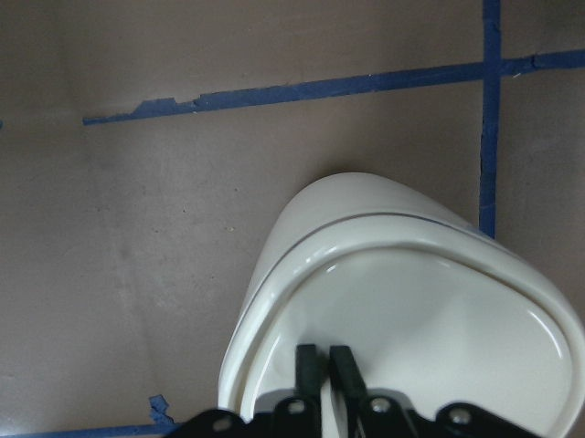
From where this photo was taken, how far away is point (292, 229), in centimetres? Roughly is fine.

20 cm

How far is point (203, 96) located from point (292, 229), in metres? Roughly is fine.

0.11 m

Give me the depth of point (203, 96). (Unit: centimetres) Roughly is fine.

25 cm

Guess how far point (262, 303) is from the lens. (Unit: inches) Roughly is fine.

6 in

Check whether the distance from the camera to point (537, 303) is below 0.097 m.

no

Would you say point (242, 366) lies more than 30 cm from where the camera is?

no

